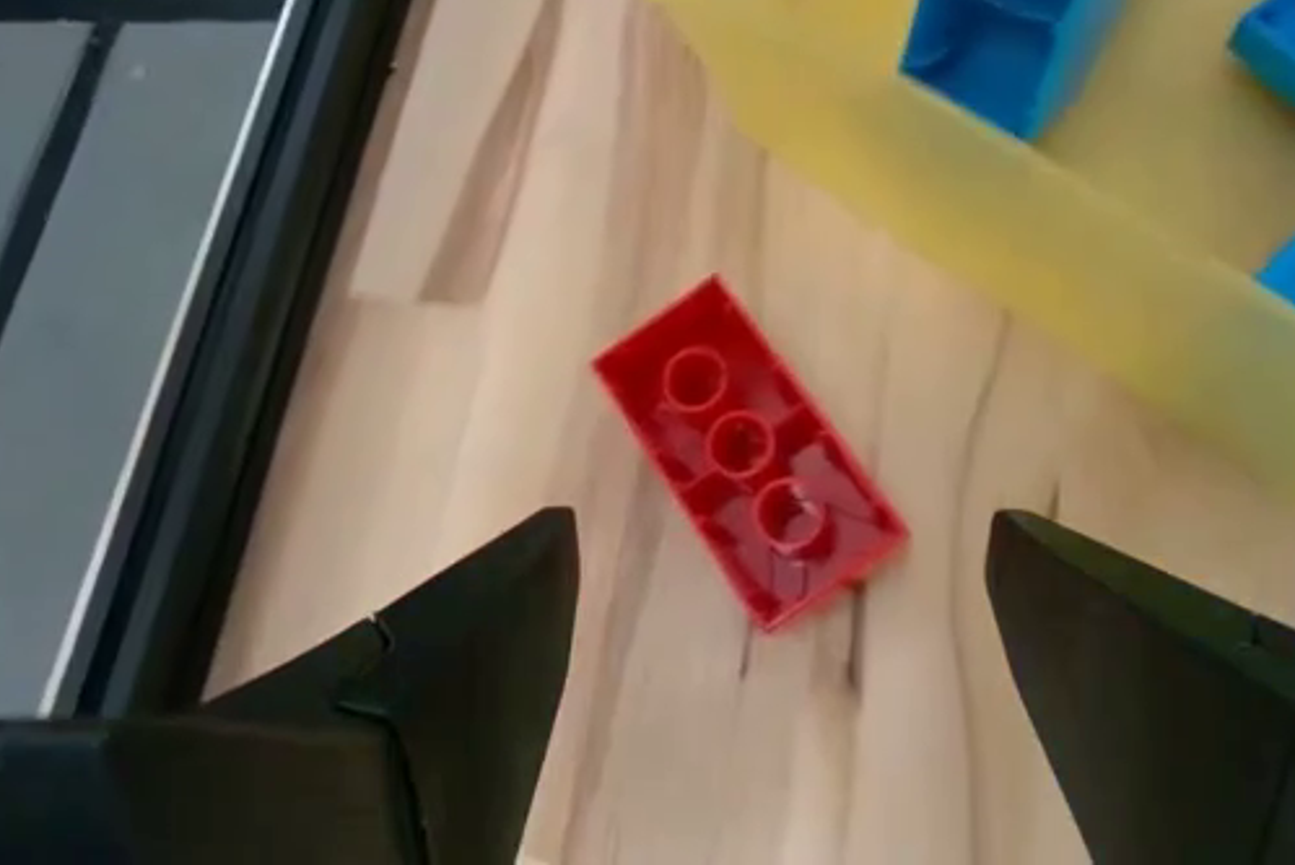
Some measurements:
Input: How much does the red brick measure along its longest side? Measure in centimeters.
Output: ~6.2 centimetres
